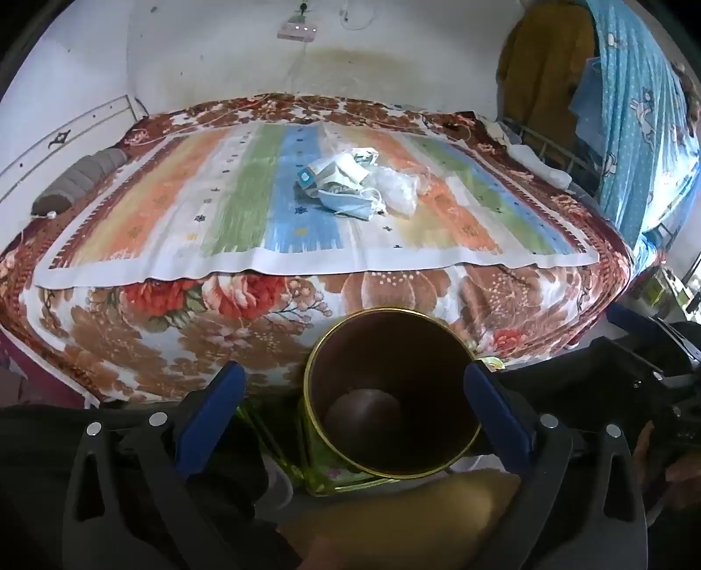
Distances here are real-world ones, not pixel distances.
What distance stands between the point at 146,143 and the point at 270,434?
1.200 m

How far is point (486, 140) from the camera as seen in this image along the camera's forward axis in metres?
1.120

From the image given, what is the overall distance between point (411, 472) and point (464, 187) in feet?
2.251

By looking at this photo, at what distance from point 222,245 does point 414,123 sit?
1143 mm

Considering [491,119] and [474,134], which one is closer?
[474,134]

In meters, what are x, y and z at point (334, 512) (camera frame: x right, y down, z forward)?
(-0.025, 0.269, 0.243)

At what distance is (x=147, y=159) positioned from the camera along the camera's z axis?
0.628 metres

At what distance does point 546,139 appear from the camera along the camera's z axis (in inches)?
36.75

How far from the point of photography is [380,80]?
3.549 ft

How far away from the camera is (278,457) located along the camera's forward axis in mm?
541

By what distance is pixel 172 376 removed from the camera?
44.1cm

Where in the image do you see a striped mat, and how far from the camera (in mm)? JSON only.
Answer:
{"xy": [246, 211], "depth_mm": 441}

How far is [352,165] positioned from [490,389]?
1.396 feet

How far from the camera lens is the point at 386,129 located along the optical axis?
3.345 feet

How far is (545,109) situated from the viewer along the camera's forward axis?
0.859m

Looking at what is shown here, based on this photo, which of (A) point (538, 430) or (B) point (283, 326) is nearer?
(A) point (538, 430)

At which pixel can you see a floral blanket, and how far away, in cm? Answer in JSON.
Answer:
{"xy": [175, 333], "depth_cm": 34.6}

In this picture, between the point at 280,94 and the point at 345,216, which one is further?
the point at 280,94

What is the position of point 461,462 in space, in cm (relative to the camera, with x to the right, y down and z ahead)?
(22.5, 36.5, 45.4)

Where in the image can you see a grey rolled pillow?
[79, 180]
